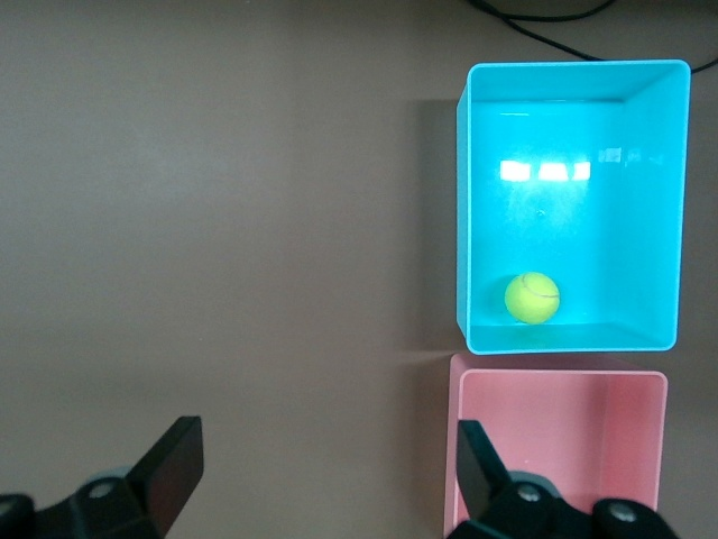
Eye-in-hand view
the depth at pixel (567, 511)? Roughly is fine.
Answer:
Roughly 10 cm.
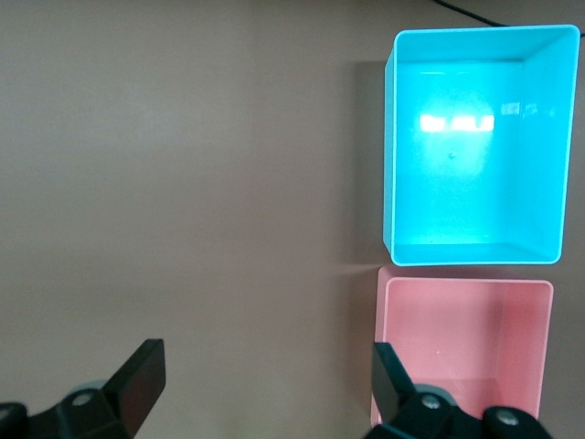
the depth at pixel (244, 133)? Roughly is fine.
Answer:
Roughly 59 cm.
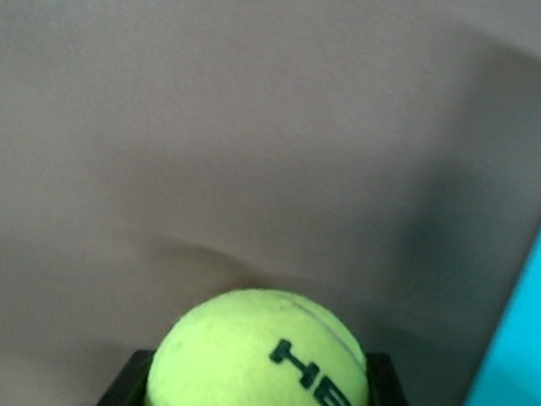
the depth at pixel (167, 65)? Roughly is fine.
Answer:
Roughly 16 cm.
